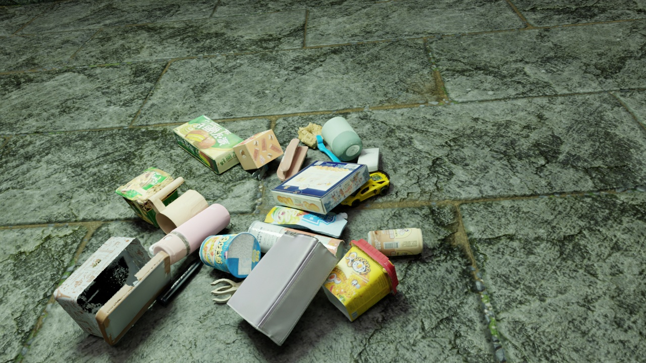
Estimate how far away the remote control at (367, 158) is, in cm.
126.2
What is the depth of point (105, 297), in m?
0.86
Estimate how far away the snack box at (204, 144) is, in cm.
139.6
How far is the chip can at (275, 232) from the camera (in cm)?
103.6
